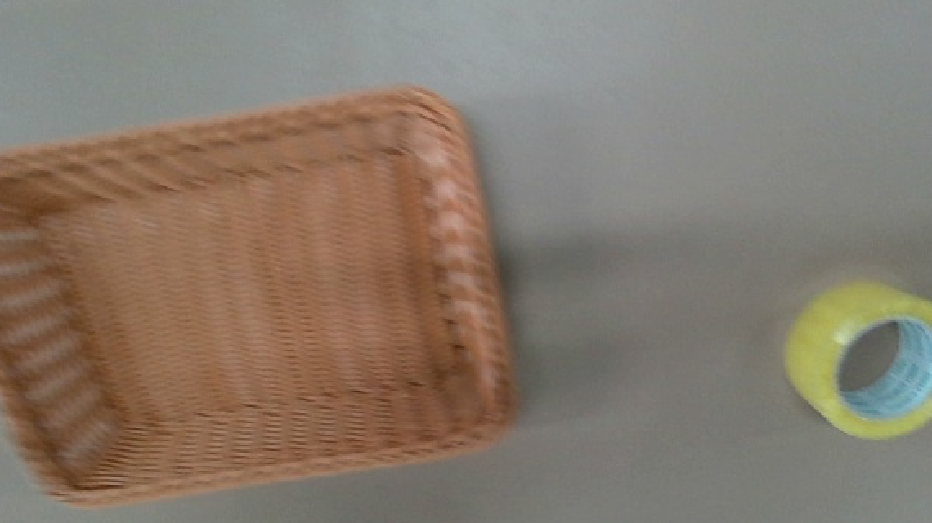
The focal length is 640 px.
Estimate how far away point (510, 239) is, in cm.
46.4
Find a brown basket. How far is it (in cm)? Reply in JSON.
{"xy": [250, 298], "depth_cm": 46.6}
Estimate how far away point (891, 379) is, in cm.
50.1
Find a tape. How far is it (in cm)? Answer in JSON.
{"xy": [919, 381], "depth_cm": 47.9}
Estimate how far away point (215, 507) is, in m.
0.520
